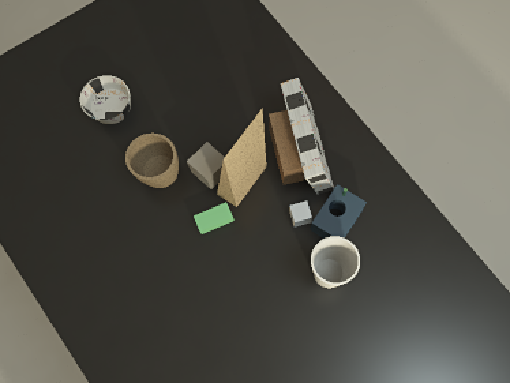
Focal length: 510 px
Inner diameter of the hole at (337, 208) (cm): 2.8cm
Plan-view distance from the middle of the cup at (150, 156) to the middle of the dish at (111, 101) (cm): 15.7cm
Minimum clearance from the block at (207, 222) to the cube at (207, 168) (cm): 3.8cm
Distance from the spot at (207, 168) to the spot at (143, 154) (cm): 12.0cm
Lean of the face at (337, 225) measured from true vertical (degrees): 90°
